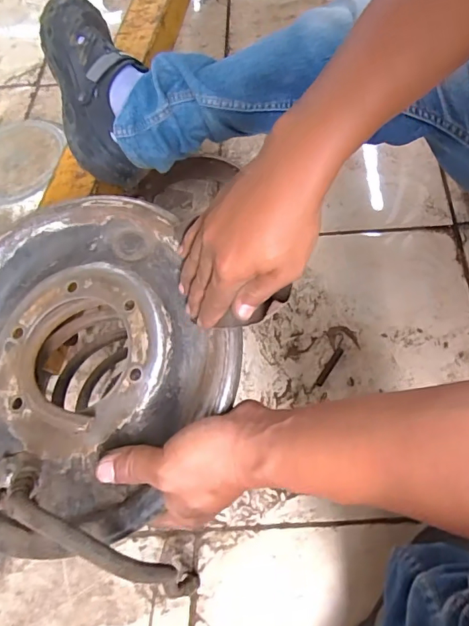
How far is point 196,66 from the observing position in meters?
0.530

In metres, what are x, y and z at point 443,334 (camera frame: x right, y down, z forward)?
(0.310, 0.023, 0.639)

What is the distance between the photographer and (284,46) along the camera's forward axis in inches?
18.10

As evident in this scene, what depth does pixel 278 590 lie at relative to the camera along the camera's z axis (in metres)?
0.597

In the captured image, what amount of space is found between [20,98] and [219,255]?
0.873 m

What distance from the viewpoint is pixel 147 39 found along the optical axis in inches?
27.41

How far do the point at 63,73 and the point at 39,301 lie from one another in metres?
0.335

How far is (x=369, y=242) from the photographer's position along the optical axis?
0.708m

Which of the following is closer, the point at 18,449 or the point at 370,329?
the point at 18,449

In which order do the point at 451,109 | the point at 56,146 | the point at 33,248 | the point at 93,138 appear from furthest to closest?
the point at 56,146 > the point at 93,138 > the point at 33,248 > the point at 451,109

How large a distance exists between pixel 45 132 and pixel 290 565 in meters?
0.698

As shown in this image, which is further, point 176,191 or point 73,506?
point 176,191

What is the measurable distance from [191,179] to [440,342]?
494mm

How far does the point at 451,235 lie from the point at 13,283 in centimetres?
61.7

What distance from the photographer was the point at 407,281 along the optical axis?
0.680 metres

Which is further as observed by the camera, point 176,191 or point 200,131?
point 176,191

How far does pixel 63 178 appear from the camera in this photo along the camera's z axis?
2.055ft

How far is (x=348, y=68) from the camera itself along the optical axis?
9.61 inches

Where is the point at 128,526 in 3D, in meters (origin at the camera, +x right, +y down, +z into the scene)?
(-0.068, 0.139, 0.368)

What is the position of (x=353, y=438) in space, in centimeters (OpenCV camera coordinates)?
(7.5, 7.0, 28.6)

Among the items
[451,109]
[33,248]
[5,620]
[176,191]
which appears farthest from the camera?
[176,191]

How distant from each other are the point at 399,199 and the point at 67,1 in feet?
1.881

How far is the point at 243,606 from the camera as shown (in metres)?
0.601
